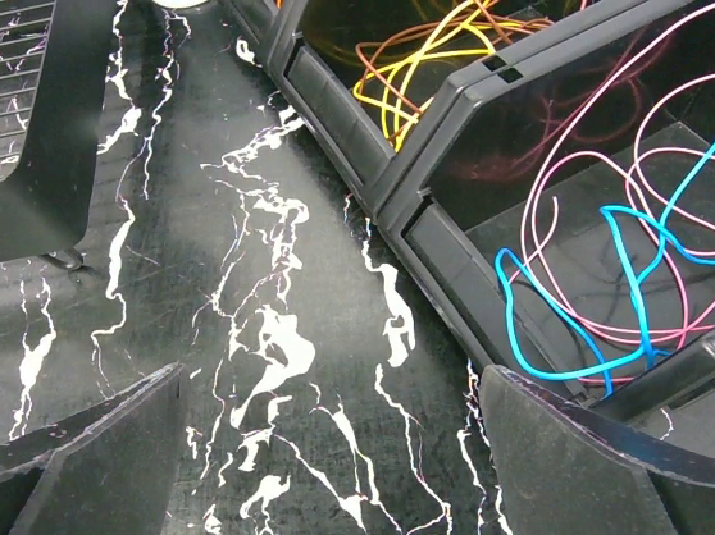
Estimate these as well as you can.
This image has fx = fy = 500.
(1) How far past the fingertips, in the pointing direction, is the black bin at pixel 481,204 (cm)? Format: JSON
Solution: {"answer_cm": 10.2}
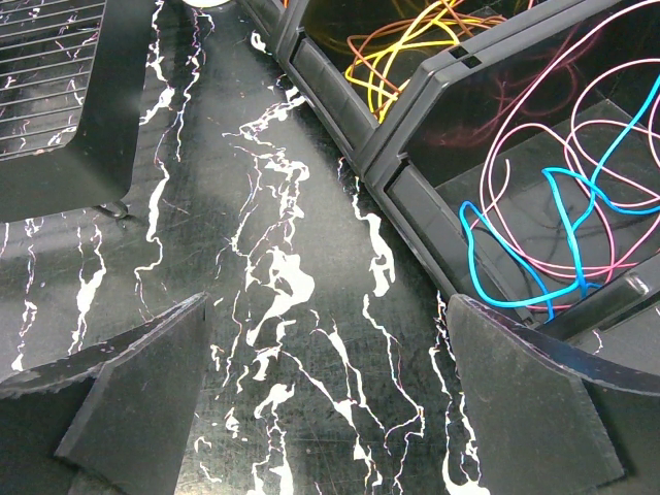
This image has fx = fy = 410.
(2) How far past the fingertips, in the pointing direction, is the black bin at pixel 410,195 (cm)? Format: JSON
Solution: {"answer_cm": 6.6}
